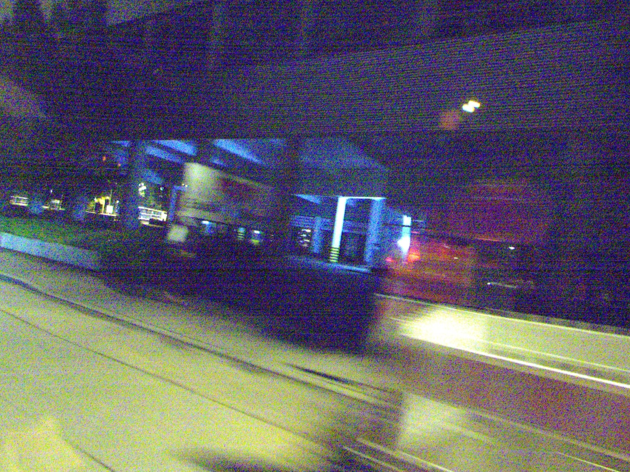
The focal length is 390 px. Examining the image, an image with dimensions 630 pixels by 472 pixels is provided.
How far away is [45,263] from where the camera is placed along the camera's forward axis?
10.8 m

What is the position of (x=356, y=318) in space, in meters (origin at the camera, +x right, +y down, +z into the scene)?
(0.92, 1.77, 8.59)

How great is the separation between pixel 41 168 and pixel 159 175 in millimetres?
23569

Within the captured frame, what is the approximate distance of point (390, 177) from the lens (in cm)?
2315

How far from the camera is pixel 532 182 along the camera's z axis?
1975 centimetres

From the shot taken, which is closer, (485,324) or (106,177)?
(485,324)

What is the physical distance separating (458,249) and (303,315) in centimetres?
4459

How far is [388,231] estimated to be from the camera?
24420 mm

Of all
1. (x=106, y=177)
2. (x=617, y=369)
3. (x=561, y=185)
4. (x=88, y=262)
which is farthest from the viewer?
(x=561, y=185)

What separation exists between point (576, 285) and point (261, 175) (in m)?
25.8

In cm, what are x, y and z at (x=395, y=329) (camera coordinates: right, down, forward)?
(163, 184, 791)

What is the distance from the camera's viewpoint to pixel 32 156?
1351 cm

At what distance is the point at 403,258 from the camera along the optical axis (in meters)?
27.8

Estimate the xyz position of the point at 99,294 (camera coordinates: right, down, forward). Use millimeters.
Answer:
(-4435, 1161, 7761)

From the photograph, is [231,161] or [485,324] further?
[231,161]

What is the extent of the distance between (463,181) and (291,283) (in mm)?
13007

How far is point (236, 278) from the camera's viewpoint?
11228mm

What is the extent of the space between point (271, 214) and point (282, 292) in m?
3.00

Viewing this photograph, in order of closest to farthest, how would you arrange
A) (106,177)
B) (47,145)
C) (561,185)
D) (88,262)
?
(88,262)
(47,145)
(106,177)
(561,185)

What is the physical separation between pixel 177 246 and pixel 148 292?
5.51ft

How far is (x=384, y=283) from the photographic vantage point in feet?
57.3

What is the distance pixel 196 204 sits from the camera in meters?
10.6

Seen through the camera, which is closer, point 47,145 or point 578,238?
point 578,238
